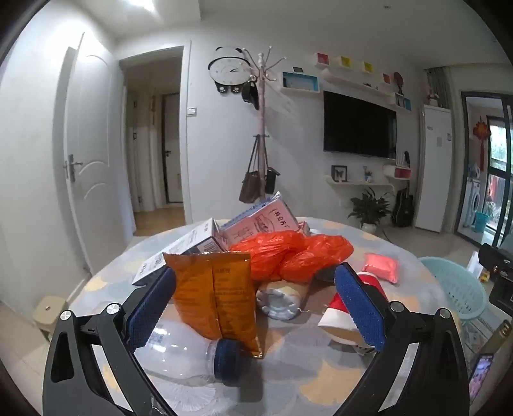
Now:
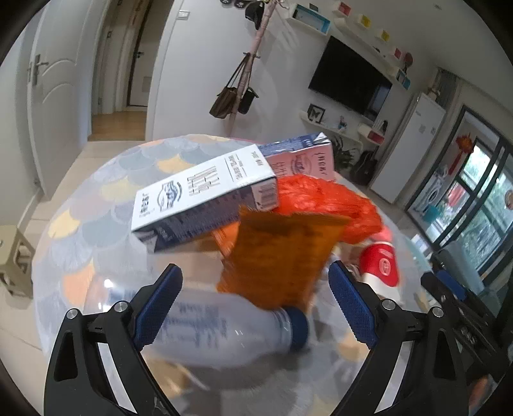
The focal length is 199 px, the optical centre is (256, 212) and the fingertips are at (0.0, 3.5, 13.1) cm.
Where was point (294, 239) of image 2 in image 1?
[207, 275]
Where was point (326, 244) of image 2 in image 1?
[236, 278]
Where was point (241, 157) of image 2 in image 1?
[198, 229]
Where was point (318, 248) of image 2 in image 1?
[230, 281]
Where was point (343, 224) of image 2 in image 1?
[245, 258]
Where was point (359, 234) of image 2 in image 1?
[301, 268]
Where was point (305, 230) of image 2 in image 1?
[214, 268]
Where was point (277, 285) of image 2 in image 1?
[209, 316]
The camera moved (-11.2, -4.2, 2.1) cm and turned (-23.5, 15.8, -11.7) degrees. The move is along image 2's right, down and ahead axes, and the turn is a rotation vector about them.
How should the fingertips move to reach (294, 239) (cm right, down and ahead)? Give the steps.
In image 1: (207, 275)
Lens distortion: small
Corrected for the turn = (207, 275) rotated by (23.5, -15.8, 11.7) degrees = (141, 176)
Shift in x = 141 − 294 = -153 px
Pixels from centre = 141 − 256 = -115 px
Depth = (focal length × move right − pixels from centre × move ahead) / shift = (199 × (-11.2) − (-115) × 2.1) / (-153) = (-2228.8 − (-241.5)) / (-153) = -1987.3 / (-153) = 13.0 cm
Right of the camera = (x − centre x) × depth / focal length = (294 − 256) × 13.0 / 199 = 2.5 cm
Down from the camera = (y − centre y) × depth / focal length = (239 − 212) × 13.0 / 199 = 1.8 cm
Offset = (right, down, depth) − fingertips = (2.5, 1.8, 13.0) − (0.0, 3.5, 13.1) = (2.5, -1.7, -0.1) cm
Between the fingers? maybe
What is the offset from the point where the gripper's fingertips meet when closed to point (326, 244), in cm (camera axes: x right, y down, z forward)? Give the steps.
In image 1: (236, 278)
Lens distortion: small
Corrected for the turn = (236, 278) rotated by (23.5, -15.8, 11.7) degrees = (174, 184)
Shift in x = 174 − 326 = -152 px
Pixels from centre = 174 − 256 = -82 px
Depth = (focal length × move right − pixels from centre × move ahead) / shift = (199 × (-11.2) − (-82) × 2.1) / (-152) = (-2228.8 − (-172.2)) / (-152) = -2056.6 / (-152) = 13.5 cm
Right of the camera ≈ 5.1 cm
Down from the camera ≈ 2.4 cm
Offset = (right, down, depth) − fingertips = (5.1, 2.4, 13.5) − (0.0, 3.5, 13.1) = (5.1, -1.1, 0.4) cm
Between the fingers? no
